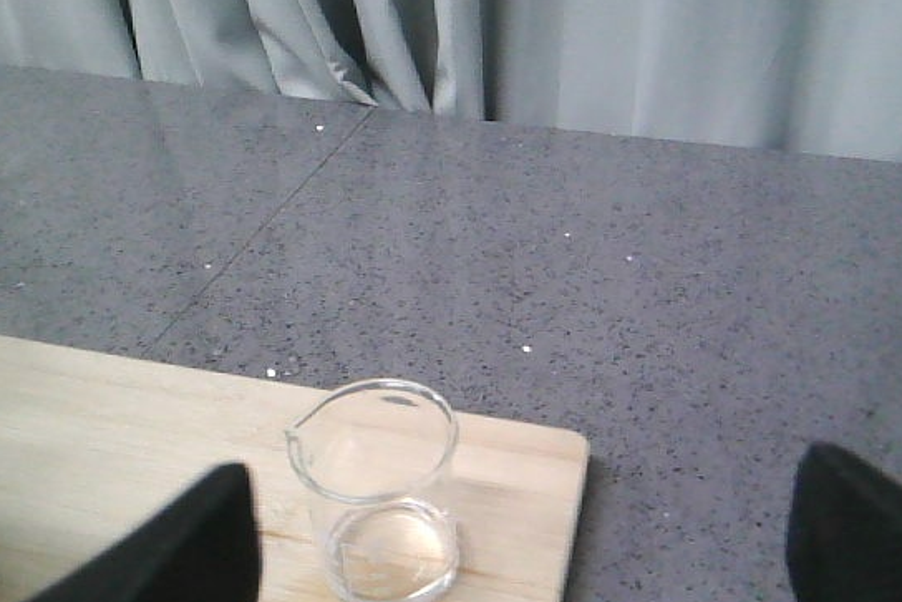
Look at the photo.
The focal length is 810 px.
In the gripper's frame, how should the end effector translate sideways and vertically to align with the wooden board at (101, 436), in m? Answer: You'd move 0.16 metres to the left and 0.09 metres down.
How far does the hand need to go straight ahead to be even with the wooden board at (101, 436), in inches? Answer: 7 inches.
